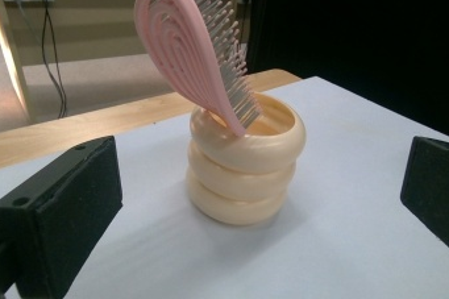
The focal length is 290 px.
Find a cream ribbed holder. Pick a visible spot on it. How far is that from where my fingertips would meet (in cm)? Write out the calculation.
Where the fingertips would meet: pixel (255, 146), depth ~ 11.2 cm
Cream ribbed holder: pixel (242, 166), depth ~ 22.4 cm
Forward = object depth - fingertip depth = 22.4 - 11.2 = 11.2 cm
Right of the fingertips ~ 0.0 cm
Down from the fingertips ~ 1.8 cm
Straight-line distance = sqrt(forward**2 + right**2 + down**2) = sqrt(11.2**2 + 0.0**2 + 1.8**2) = 11.3 cm
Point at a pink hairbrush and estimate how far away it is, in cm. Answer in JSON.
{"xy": [186, 30], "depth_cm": 14.5}
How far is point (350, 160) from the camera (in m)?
0.386
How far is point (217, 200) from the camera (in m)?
0.253
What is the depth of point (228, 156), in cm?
22.2
